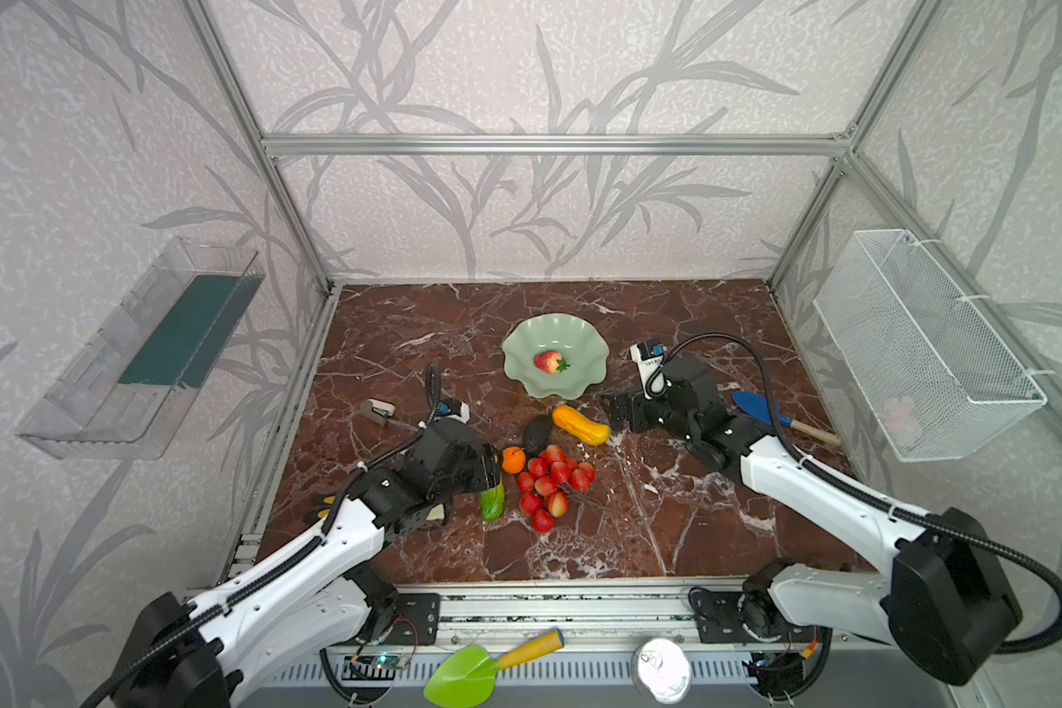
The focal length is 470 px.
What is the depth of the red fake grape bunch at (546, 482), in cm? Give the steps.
Endpoints: (526, 463), (567, 500)
True size: about 9.8 cm
Apparent size = sqrt((567 - 526)^2 + (500 - 463)^2) = 55 px
Distance = focal length * true size / apparent size = 470 * 9.8 / 55 = 83.7 cm
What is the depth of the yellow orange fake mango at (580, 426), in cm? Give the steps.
Endpoints: (552, 413), (607, 438)
True size: about 11.9 cm
Apparent size = sqrt((607 - 552)^2 + (438 - 413)^2) = 60 px
Distance = focal length * true size / apparent size = 470 * 11.9 / 60 = 93.2 cm
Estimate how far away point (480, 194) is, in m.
1.084
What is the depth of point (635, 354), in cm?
77.4
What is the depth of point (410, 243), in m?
1.187
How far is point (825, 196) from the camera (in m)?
1.049
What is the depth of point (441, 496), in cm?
64.2
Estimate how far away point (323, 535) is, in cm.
50.7
